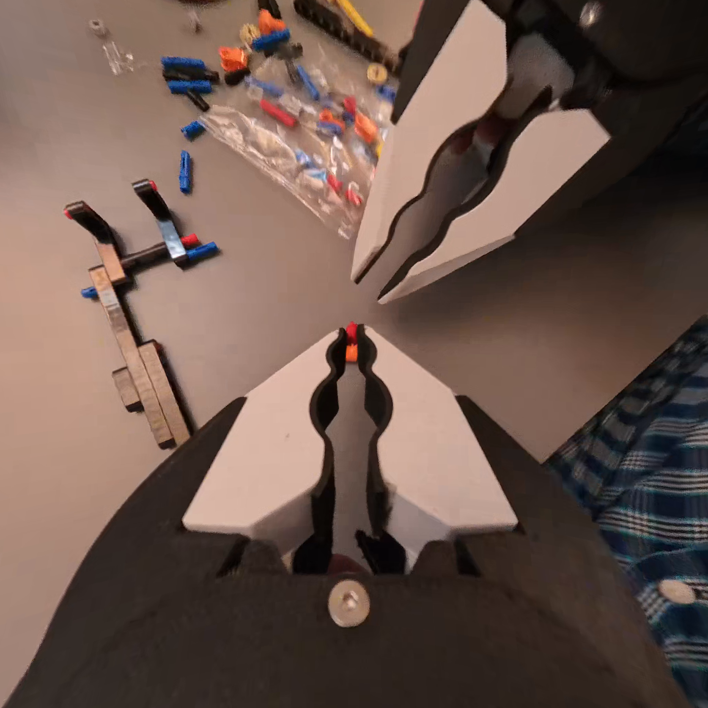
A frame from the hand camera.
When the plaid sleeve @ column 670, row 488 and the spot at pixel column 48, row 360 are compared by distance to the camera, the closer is the plaid sleeve @ column 670, row 488.
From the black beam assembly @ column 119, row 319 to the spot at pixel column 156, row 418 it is 5.5cm.
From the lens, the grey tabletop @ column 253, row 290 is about 19.2cm away.
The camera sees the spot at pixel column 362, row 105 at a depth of 21.9cm.
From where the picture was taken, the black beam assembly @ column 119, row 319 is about 17.4cm away.
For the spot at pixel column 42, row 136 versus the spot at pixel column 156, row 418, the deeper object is the spot at pixel column 42, row 136.
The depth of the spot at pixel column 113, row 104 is 20.4cm.
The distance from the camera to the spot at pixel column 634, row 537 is 15.0cm.
